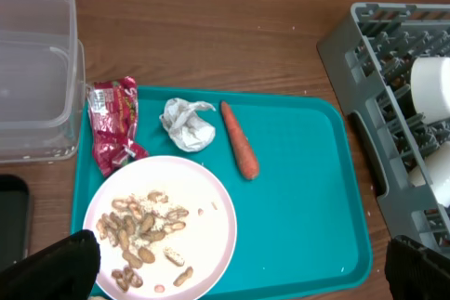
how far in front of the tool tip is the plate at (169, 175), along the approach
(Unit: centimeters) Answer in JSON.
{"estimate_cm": 27.4}
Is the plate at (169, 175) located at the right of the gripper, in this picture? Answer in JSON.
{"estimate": false}
